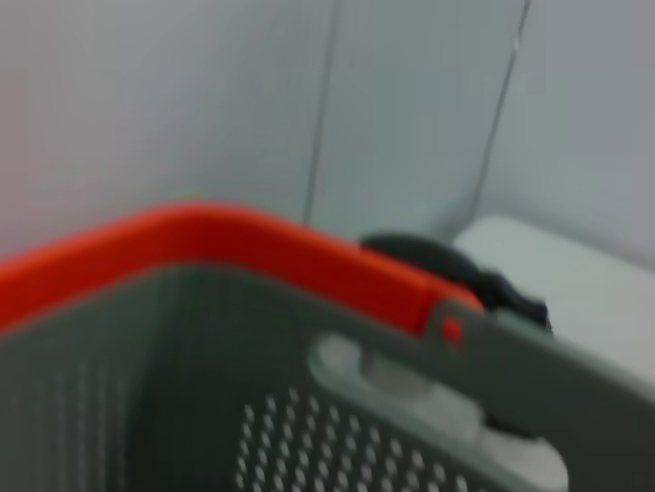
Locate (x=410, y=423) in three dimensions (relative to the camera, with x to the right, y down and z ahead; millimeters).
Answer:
(35, 75, 352)

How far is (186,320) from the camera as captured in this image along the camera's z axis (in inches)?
14.39

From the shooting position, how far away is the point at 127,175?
0.36 meters

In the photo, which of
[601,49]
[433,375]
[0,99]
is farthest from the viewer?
[601,49]

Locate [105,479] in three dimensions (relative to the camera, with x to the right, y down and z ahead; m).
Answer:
(-0.101, 0.107, 0.375)

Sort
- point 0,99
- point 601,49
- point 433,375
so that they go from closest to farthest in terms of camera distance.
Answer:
point 0,99 < point 433,375 < point 601,49

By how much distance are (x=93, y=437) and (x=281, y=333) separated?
93 millimetres

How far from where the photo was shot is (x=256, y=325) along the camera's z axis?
0.36 meters

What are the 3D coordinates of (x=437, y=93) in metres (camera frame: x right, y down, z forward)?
(0.089, -0.124, 0.670)

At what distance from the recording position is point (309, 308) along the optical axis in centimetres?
35.3

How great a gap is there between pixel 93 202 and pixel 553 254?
0.56 meters

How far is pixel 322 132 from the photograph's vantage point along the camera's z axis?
51.1cm

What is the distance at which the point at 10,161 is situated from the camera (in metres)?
0.30

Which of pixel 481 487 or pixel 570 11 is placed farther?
pixel 570 11

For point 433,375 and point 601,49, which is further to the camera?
point 601,49

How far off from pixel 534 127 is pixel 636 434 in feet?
1.94

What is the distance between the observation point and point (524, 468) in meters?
0.54

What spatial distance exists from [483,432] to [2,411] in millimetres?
336

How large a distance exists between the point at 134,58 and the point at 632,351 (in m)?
0.50

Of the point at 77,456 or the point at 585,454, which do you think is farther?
the point at 77,456

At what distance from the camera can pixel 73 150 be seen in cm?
32.8

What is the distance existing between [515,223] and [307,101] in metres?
0.43

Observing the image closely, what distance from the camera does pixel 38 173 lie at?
316 mm
